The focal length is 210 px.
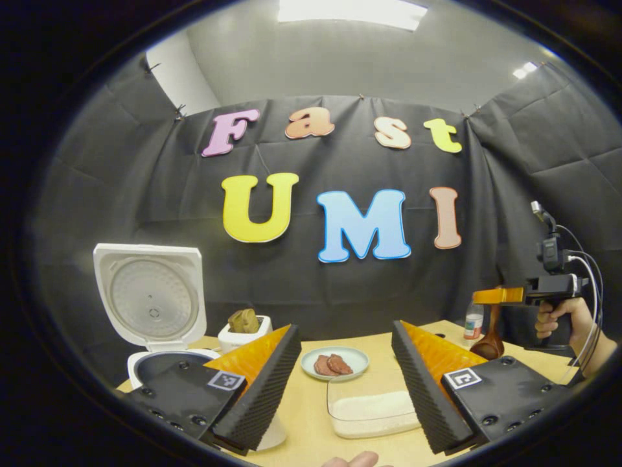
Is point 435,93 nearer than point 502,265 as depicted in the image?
No

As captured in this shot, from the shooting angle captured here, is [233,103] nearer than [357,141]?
No

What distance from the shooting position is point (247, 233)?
0.848m

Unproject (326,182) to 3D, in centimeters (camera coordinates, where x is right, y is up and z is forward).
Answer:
(6.2, 25.2, 87.5)

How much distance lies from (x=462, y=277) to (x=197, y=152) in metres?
1.515

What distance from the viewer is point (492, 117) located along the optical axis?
58.7 cm

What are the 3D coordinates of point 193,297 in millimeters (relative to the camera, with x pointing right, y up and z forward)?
(-268, -156, 390)

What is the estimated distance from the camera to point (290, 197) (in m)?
0.870

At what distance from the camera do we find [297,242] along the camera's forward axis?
0.841 meters

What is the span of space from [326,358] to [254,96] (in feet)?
9.630

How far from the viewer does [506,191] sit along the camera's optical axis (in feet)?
1.869

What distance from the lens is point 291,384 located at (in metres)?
0.458

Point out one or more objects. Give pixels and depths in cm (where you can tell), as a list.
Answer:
- dark wooden spoon [489, 344]
- white rice cooker [159, 359]
- white toaster-like box [232, 341]: 47.0 cm

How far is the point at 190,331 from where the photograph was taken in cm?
37.3

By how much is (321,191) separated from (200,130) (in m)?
0.867

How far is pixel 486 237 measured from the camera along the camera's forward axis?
2.191 ft

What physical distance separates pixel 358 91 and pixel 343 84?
21.0 cm

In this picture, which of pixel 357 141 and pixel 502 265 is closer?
pixel 502 265
